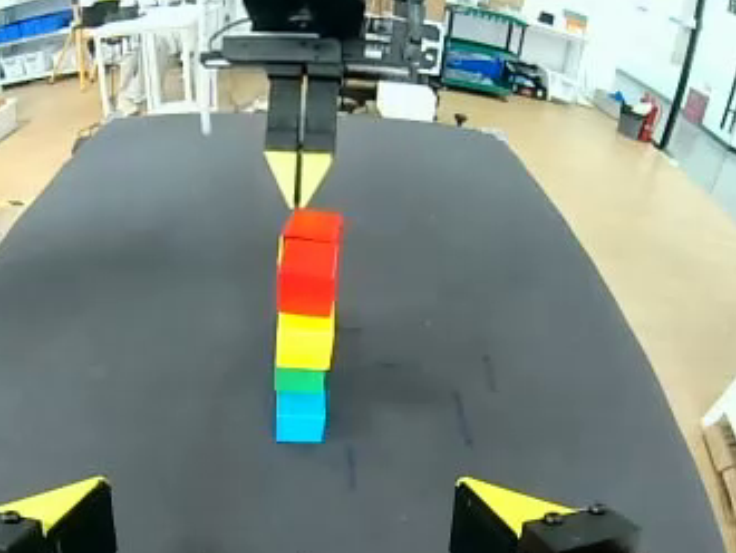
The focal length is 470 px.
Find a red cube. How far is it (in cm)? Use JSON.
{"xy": [308, 275], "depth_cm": 24.3}
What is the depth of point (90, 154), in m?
0.625
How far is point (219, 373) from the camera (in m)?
0.344
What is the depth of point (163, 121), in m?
0.713
